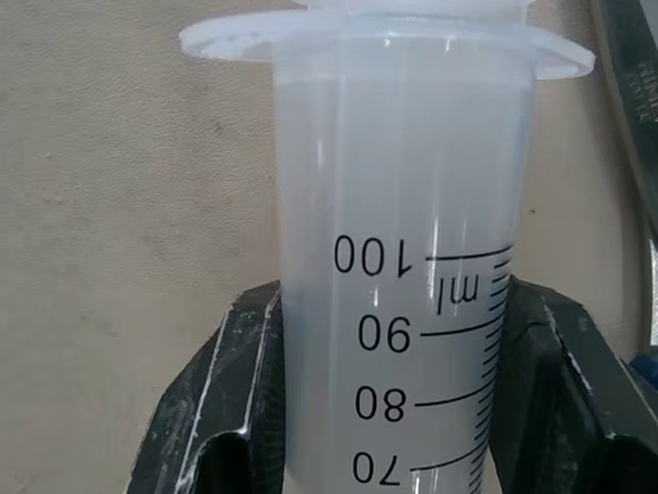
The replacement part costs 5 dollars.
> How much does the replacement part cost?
The replacement part costs 5 dollars.
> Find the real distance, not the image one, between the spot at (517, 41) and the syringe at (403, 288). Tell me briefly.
Best guess: 0.035 m.
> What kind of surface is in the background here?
It is a plain beige surface with a slightly textured look and a few small specks.
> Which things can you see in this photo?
I can see a big plastic syringe, two black gripper fingers, a dark and shiny metallic-looking object at the right, and a bit of something blue at the right edge.
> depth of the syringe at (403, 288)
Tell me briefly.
Estimated at 0.073 m.
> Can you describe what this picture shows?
A large translucent plastic syringe with upside-down black markings sits between two dark gripper fingers above a beige surface.
